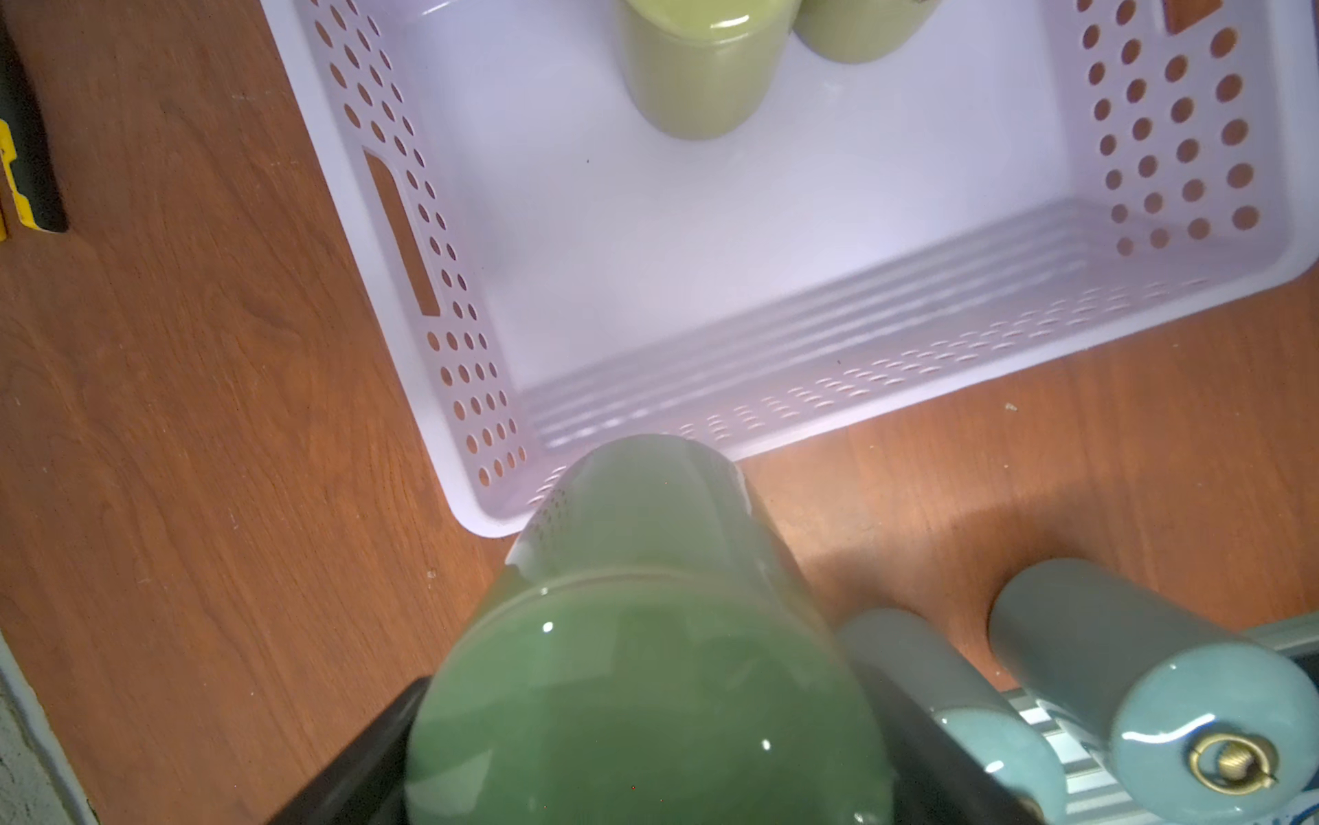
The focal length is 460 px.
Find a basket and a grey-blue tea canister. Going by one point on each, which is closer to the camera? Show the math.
Basket: pixel (964, 207), depth ~ 24.2 cm
Grey-blue tea canister: pixel (1188, 709), depth ~ 18.3 cm
Compare the depths: 18.3 < 24.2
Answer: grey-blue tea canister
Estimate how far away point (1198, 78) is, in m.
0.187
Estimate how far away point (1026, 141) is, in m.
0.235
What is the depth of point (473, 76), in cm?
24.9
